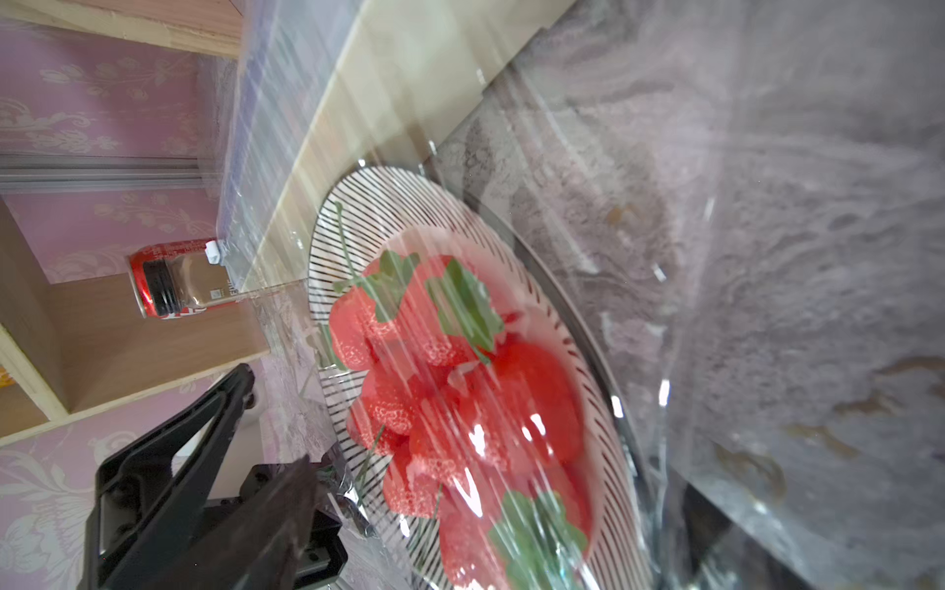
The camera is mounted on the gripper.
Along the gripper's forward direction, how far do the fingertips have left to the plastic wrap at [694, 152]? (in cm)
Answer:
2.7 centimeters
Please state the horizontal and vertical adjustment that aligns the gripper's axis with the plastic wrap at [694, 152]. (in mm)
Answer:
right 55 millimeters; up 79 millimeters
